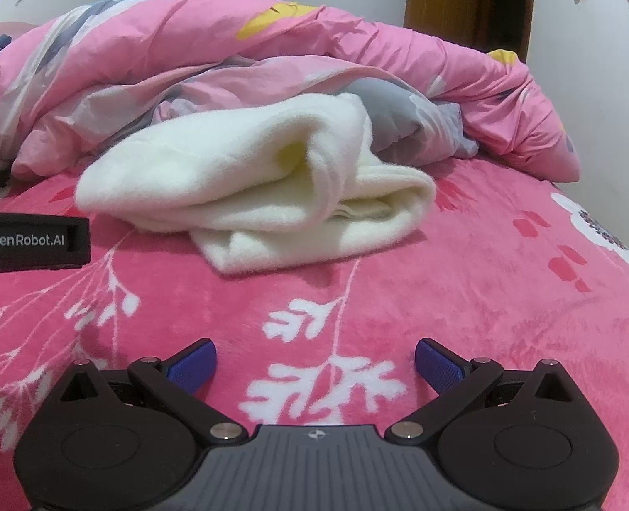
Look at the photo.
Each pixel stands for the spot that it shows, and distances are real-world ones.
distance from the spot at <538, 72> to the spot at <329, 393> is roughly 205 centimeters
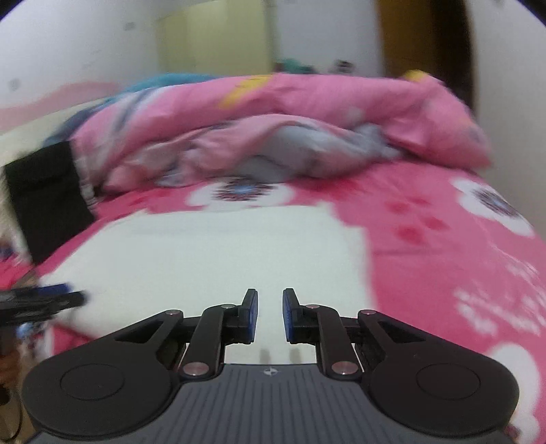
distance from the spot at <409, 246> to the spot at <255, 24> is roughly 227 centimeters
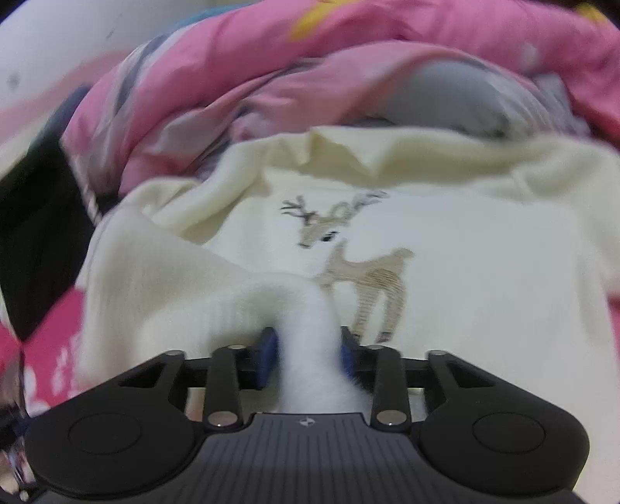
distance from the spot at <553, 240> to the spot at <462, 97> is roughly 15 centimeters
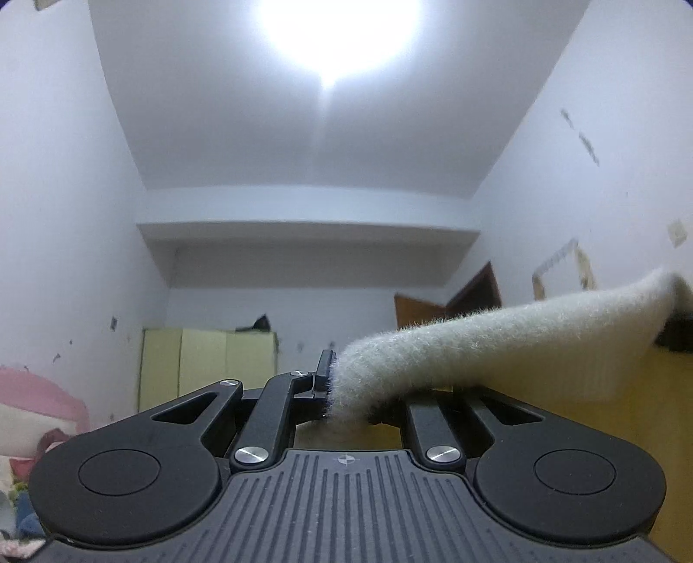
distance from the spot at <440, 218> to the spot at <191, 309> is roughly 229 centimeters
